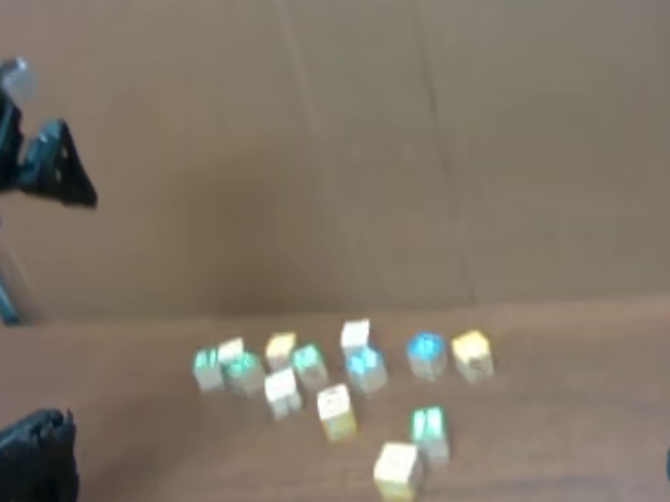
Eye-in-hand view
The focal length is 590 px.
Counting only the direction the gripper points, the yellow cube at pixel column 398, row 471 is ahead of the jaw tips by 29 cm.
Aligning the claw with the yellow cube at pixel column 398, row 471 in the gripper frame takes 1 cm to the right and 31 cm down.
